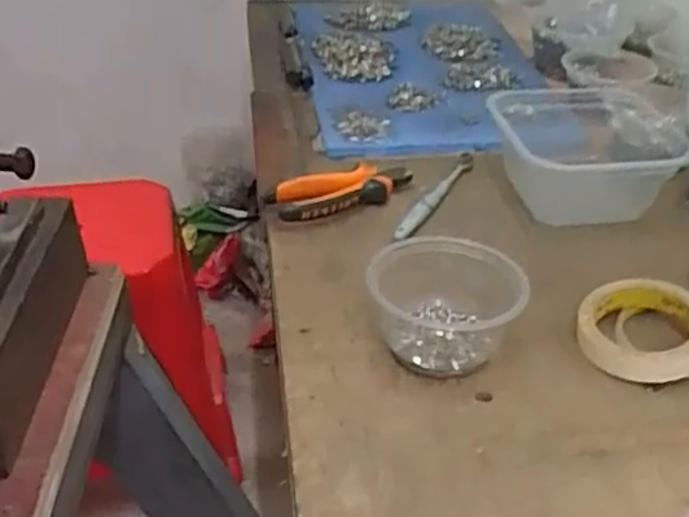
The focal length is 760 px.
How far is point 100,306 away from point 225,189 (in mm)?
1073

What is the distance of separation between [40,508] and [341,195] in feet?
1.192

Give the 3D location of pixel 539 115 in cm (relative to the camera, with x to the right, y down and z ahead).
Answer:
(21.7, -15.8, 83.5)

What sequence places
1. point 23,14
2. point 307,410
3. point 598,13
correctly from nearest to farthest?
point 307,410
point 598,13
point 23,14

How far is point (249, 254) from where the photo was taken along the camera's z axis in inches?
66.29

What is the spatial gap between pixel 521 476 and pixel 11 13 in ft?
3.443

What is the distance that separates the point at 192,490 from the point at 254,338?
0.755 m

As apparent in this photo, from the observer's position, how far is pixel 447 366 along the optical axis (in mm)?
539

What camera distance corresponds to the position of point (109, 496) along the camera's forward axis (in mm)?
1242

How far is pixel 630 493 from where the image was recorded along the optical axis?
45.0 centimetres

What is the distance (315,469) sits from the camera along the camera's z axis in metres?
0.485

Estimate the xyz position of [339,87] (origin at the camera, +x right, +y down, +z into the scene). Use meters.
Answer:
(-0.003, -0.209, 0.952)

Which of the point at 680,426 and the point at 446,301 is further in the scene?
the point at 446,301

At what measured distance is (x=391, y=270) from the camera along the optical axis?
1.950ft

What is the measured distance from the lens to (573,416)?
507mm

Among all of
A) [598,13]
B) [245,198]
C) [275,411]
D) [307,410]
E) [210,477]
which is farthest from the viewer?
[245,198]

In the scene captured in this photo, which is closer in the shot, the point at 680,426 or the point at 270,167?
the point at 680,426

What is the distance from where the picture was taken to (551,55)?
3.358 feet

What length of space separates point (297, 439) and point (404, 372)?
9.3 cm

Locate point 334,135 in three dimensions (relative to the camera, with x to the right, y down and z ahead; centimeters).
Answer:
(-0.9, -13.4, 84.8)

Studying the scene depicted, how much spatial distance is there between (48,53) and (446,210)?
30.23 inches

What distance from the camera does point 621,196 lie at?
70.3 cm

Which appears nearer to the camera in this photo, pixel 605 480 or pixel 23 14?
pixel 605 480
